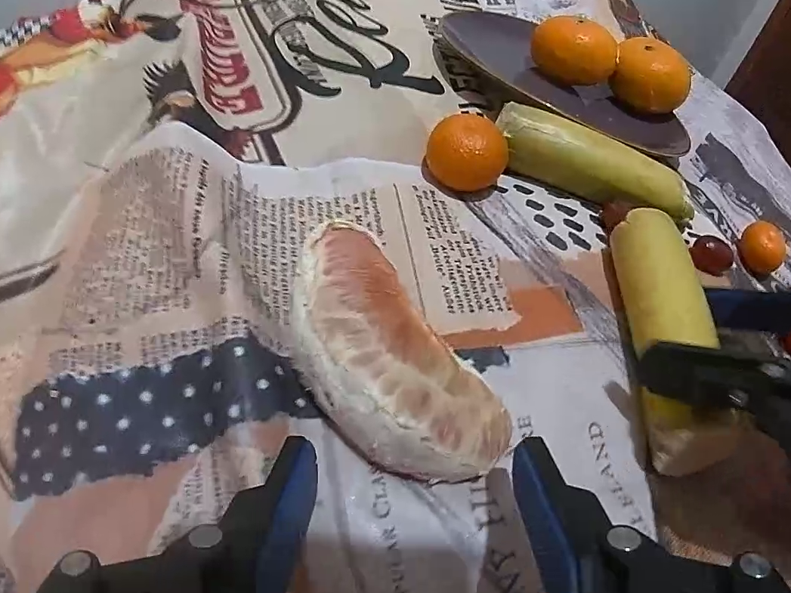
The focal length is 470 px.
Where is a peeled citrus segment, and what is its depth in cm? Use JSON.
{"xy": [393, 363], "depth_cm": 12.2}
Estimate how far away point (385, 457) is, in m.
0.123
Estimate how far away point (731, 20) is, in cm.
139.3
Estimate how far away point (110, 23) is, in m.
0.190
